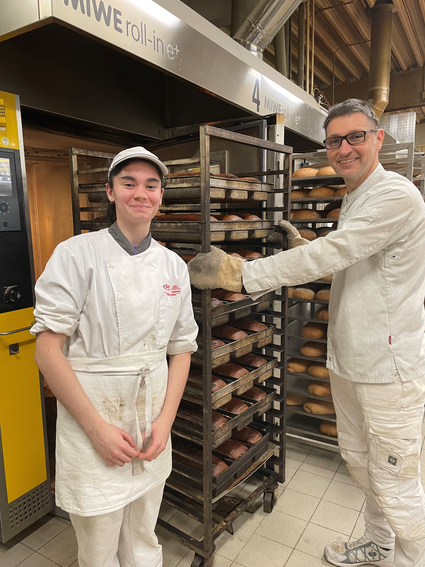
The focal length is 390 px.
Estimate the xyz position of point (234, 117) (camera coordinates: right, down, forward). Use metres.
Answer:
(0.16, -1.21, 2.81)

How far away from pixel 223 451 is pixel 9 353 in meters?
1.16

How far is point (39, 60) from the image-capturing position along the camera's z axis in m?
1.98

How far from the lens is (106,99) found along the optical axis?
2348 millimetres

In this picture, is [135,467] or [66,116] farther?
[66,116]

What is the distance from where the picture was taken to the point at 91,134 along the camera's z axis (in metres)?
2.43

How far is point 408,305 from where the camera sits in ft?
5.24

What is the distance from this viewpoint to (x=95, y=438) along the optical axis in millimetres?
1137

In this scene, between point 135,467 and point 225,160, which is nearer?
point 135,467

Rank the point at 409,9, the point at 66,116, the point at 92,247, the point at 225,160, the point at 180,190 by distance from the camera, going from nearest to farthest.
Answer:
the point at 92,247
the point at 180,190
the point at 66,116
the point at 225,160
the point at 409,9

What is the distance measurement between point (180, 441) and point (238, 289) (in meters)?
0.92

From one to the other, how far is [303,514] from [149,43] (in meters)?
2.41

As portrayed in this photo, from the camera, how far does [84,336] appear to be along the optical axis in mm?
1164

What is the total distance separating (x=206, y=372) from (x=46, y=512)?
1242 mm

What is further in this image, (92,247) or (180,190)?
(180,190)

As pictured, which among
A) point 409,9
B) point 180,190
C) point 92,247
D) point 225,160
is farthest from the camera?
point 409,9

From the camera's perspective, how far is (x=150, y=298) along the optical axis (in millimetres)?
1257

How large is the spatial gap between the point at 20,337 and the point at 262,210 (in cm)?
137

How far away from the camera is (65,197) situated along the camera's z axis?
305cm

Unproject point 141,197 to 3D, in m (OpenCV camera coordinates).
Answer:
(-0.22, -0.26, 1.19)

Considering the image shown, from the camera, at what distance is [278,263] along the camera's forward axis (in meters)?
1.63

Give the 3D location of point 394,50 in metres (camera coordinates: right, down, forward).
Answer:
(2.20, -2.81, 4.67)

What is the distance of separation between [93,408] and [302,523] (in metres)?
1.57
